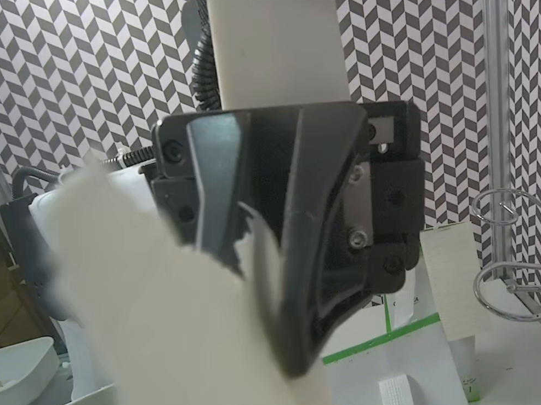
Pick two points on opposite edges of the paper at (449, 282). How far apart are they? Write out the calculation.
Real size: about 5.9 cm
Endpoints: (431, 287), (474, 276)
Size in the image = sqrt((474 - 431)^2 + (287 - 276)^2) = 44 px
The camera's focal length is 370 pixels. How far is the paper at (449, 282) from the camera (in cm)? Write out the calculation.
Depth = focal length * real size / size in the image = 370 * 5.9 / 44 = 49.6 cm
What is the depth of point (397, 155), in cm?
14.9
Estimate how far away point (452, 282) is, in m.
0.49
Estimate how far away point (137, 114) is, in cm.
72.5
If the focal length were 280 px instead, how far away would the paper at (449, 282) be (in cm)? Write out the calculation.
Depth = focal length * real size / size in the image = 280 * 5.9 / 44 = 37.5 cm
